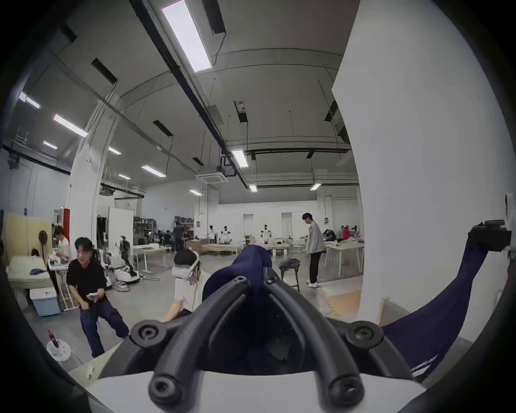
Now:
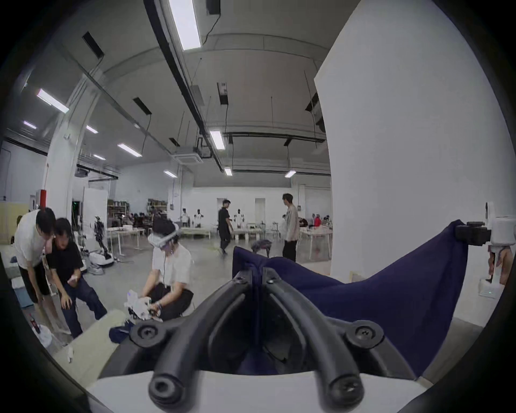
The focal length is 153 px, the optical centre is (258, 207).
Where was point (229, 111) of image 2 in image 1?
[249, 129]
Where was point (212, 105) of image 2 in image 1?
[232, 124]
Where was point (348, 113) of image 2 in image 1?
[373, 124]
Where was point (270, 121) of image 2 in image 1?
[291, 135]
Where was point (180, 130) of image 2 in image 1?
[202, 150]
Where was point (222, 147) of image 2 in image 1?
[246, 164]
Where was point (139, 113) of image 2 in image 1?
[161, 135]
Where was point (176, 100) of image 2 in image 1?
[196, 121]
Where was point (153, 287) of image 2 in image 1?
[178, 313]
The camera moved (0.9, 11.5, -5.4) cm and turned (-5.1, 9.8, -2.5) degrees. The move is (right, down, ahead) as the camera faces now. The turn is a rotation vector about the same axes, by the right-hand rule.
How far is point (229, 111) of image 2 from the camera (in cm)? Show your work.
Same point in image 1: (249, 129)
Lens distortion: too large to triangulate
Depth by eye ~ 533.5 cm
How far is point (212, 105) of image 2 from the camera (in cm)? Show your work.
Same point in image 1: (232, 124)
Lens distortion: too large to triangulate
Depth by eye ~ 484.9 cm
